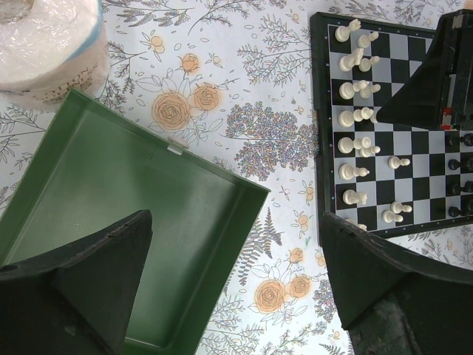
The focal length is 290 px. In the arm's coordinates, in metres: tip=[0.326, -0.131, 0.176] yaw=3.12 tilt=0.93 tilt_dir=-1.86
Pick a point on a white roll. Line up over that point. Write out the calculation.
White roll: at (53, 40)
Spot straight below the gripper: (183, 200)
Gap right in the picture ≈ -0.095 m
Gap up in the picture ≈ 0.101 m
Picture right, in the arm's axes = (cos(yaw), sin(yaw)) = (cos(3.12), sin(3.12)) = (-1.000, 0.022)
Picture up, in the arm's axes = (-sin(yaw), cos(yaw)) = (-0.022, -1.000)
Move = gap right × picture right + gap up × picture up = -0.095 × (-1.000, 0.022) + 0.101 × (-0.022, -1.000) = (0.093, -0.103) m
Target = tip + move = (0.326, -0.131) + (0.093, -0.103) = (0.419, -0.234) m
Distance to move = √(0.093² + (-0.103)²) = 0.139 m
Lined up before moving (within 0.02 m)? 0.139 ≥ 0.02, so no
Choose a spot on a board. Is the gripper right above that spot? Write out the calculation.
Board: at (419, 184)
Spot straight below the gripper: (183, 200)
Gap right in the picture ≈ 0.320 m
Gap up in the picture ≈ 0.020 m
Picture right, in the arm's axes = (cos(yaw), sin(yaw)) = (cos(3.12), sin(3.12)) = (-1.000, 0.022)
Picture up, in the arm's axes = (-sin(yaw), cos(yaw)) = (-0.022, -1.000)
Move = gap right × picture right + gap up × picture up = 0.320 × (-1.000, 0.022) + 0.020 × (-0.022, -1.000) = (-0.320, -0.013) m
Target = tip + move = (0.326, -0.131) + (-0.320, -0.013) = (0.006, -0.144) m
Distance to move = √((-0.320)² + (-0.013)²) = 0.320 m
Lined up (within 0.02 m)? 0.320 ≥ 0.02, so no
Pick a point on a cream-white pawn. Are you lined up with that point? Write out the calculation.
Cream-white pawn: at (352, 197)
Spot straight below the gripper: (183, 200)
Gap right in the picture ≈ 0.198 m
Gap up in the picture ≈ 0.002 m
Picture right, in the arm's axes = (cos(yaw), sin(yaw)) = (cos(3.12), sin(3.12)) = (-1.000, 0.022)
Picture up, in the arm's axes = (-sin(yaw), cos(yaw)) = (-0.022, -1.000)
Move = gap right × picture right + gap up × picture up = 0.198 × (-1.000, 0.022) + 0.002 × (-0.022, -1.000) = (-0.198, 0.002) m
Target = tip + move = (0.326, -0.131) + (-0.198, 0.002) = (0.128, -0.129) m
Distance to move = √((-0.198)² + 0.002²) = 0.198 m
Lined up (within 0.02 m)? 0.198 ≥ 0.02, so no
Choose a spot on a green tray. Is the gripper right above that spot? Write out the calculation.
Green tray: at (99, 169)
Spot straight below the gripper: (183, 200)
Gap right in the picture ≈ -0.081 m
Gap up in the picture ≈ 0.030 m
Picture right, in the arm's axes = (cos(yaw), sin(yaw)) = (cos(3.12), sin(3.12)) = (-1.000, 0.022)
Picture up, in the arm's axes = (-sin(yaw), cos(yaw)) = (-0.022, -1.000)
Move = gap right × picture right + gap up × picture up = -0.081 × (-1.000, 0.022) + 0.030 × (-0.022, -1.000) = (0.080, -0.032) m
Target = tip + move = (0.326, -0.131) + (0.080, -0.032) = (0.406, -0.163) m
Distance to move = √(0.080² + (-0.032)²) = 0.086 m
Lined up (within 0.02 m)? 0.086 ≥ 0.02, so no
